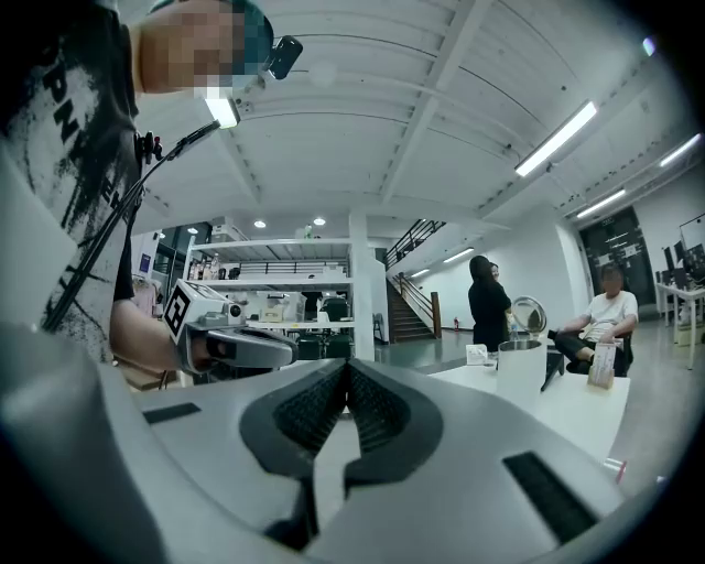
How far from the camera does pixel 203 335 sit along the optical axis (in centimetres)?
15.2

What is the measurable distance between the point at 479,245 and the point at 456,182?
2731 mm

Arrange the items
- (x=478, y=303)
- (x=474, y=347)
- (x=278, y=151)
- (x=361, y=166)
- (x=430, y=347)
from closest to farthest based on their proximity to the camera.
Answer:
(x=474, y=347) < (x=478, y=303) < (x=278, y=151) < (x=361, y=166) < (x=430, y=347)

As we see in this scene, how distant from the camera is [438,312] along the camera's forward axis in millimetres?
4143

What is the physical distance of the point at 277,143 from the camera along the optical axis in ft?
4.767

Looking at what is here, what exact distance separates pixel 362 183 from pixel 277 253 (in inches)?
61.26

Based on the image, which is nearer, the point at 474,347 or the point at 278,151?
the point at 474,347

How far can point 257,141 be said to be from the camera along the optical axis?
1.366 meters

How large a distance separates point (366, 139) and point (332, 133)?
376 millimetres

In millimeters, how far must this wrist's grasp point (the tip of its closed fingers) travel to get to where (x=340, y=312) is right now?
1661

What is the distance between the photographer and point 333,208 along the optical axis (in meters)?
2.425

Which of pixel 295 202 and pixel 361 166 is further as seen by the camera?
pixel 295 202

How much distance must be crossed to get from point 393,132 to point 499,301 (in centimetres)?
194.3

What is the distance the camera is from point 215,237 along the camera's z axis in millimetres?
1769

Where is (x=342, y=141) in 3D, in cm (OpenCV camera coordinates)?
(-9.6, -149.3, 153.2)

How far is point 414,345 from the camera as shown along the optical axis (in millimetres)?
3517

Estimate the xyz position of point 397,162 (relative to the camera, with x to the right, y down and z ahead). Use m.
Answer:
(0.546, -1.343, 1.686)

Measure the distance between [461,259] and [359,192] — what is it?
3946mm

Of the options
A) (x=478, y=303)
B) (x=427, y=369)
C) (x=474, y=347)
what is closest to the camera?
(x=474, y=347)

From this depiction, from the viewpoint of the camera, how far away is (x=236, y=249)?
1.698 meters

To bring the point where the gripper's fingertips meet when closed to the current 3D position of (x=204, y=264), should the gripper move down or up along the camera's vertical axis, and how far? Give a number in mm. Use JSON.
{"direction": "up", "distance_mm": 181}

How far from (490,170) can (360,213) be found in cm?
203.9

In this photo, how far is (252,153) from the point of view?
1511 mm

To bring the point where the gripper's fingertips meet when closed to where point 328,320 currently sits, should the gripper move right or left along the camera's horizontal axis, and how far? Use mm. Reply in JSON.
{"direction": "left", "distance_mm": 206}

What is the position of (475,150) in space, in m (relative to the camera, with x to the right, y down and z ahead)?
(1.524, -1.545, 1.439)

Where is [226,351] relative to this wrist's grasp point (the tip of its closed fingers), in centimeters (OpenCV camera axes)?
(-13.3, 3.2, 4.5)
